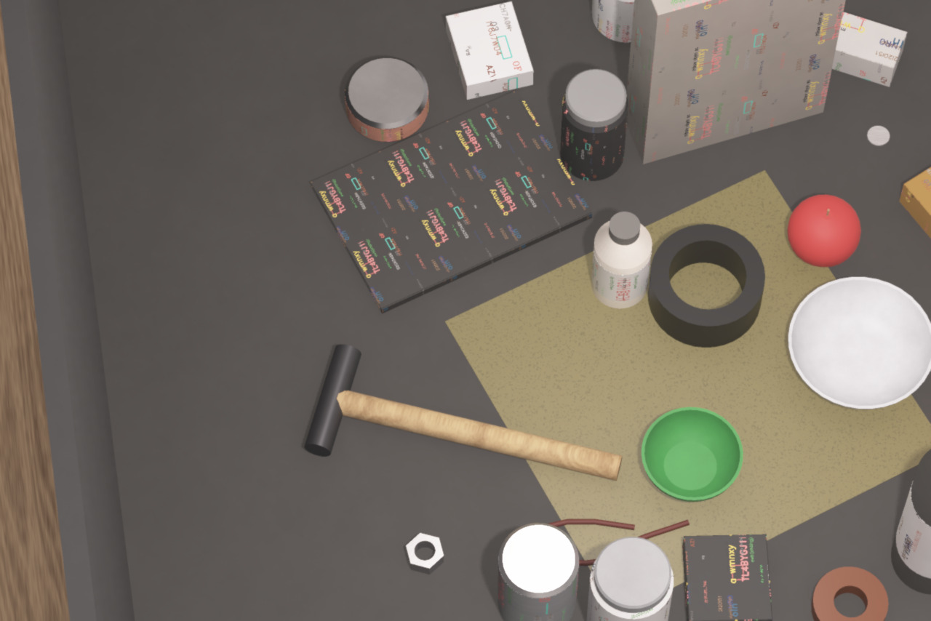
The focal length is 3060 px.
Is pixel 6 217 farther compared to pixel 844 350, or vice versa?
pixel 6 217

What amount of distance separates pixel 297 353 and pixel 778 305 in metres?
0.48

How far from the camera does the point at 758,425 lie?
2.97 m

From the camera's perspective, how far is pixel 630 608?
2.75 metres

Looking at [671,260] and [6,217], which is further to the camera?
[6,217]

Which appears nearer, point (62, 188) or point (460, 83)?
point (62, 188)

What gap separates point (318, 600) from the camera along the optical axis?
2893mm

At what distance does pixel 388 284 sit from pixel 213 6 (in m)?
0.38

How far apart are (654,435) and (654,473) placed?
0.04 metres

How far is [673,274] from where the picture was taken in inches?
119.76

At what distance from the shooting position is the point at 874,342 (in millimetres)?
3006

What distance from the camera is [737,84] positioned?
9.896 feet

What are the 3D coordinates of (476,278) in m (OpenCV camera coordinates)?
(0.011, -0.032, 3.045)

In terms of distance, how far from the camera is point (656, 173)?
10.162ft

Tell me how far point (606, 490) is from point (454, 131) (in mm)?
419

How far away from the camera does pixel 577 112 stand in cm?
298.7

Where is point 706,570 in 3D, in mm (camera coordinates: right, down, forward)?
(227, 245, 2876)
